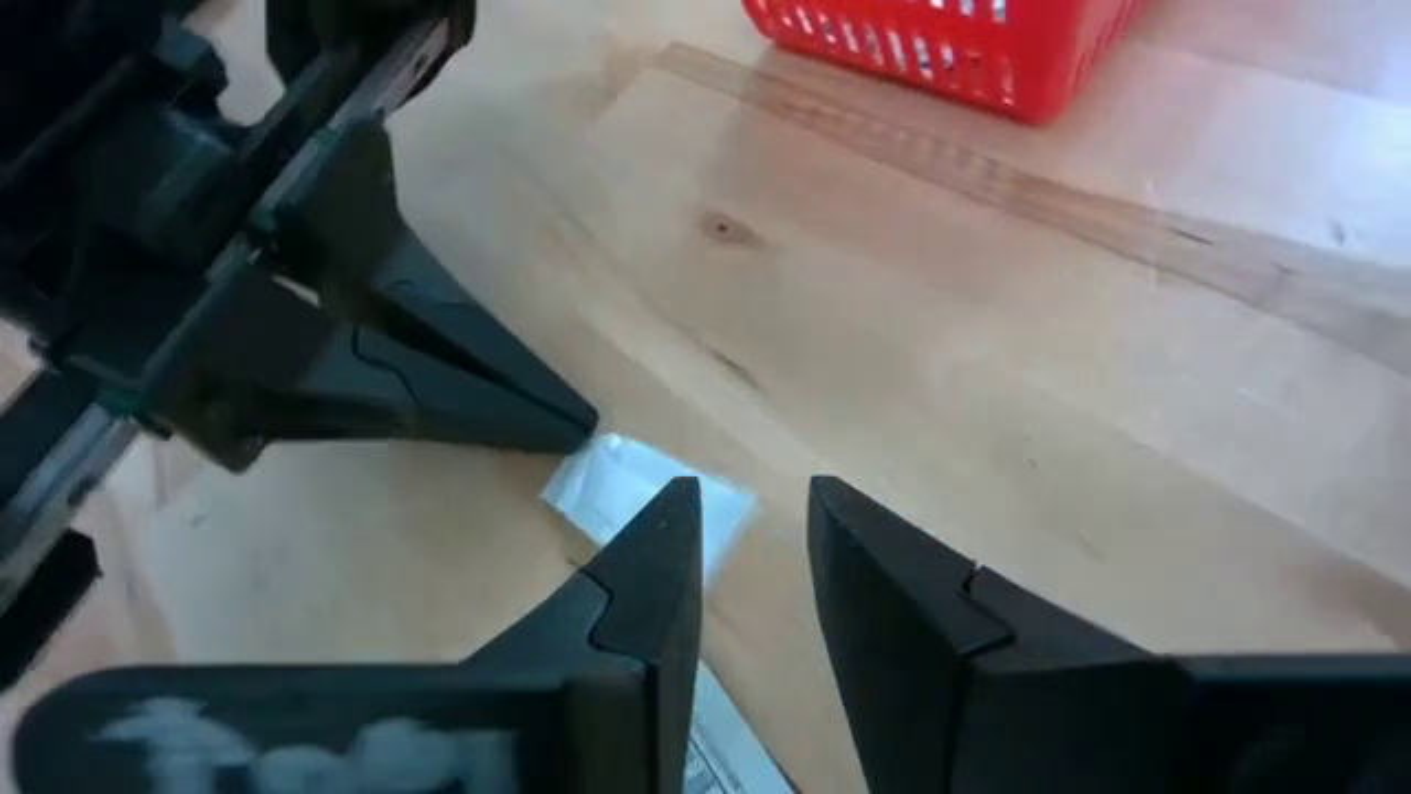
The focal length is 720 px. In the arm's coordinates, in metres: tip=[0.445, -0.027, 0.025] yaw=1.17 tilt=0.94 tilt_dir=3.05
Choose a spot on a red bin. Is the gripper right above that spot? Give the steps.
Red bin: at (997, 54)
Going straight down, the gripper lands at: (824, 573)
Offset right in the picture ≈ 0.051 m
Offset up in the picture ≈ 0.098 m
Picture right, in the arm's axes = (cos(yaw), sin(yaw)) = (cos(1.17), sin(1.17)) = (0.390, 0.921)
Picture up, in the arm's axes = (-sin(yaw), cos(yaw)) = (-0.921, 0.390)
Move = offset right · picture right + offset up · picture up = 0.051 · (0.390, 0.921) + 0.098 · (-0.921, 0.390) = (-0.070, 0.085) m
New position = tip + move = (0.445, -0.027) + (-0.070, 0.085) = (0.375, 0.058) m
Distance to move = √((-0.070)² + 0.085²) = 0.110 m
Lined up (within 0.02 m)? 0.110 ≥ 0.02, so no
